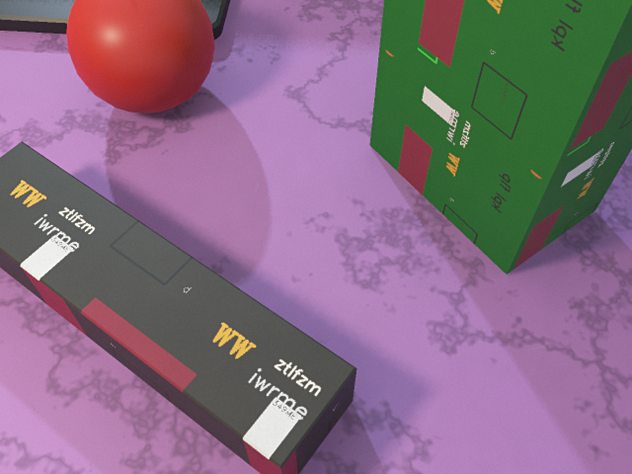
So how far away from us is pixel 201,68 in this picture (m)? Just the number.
0.340
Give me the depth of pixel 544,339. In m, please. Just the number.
0.288
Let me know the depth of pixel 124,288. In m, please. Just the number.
0.262
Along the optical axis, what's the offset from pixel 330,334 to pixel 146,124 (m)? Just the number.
0.073
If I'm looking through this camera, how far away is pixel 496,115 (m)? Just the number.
0.255
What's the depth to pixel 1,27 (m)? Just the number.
0.404
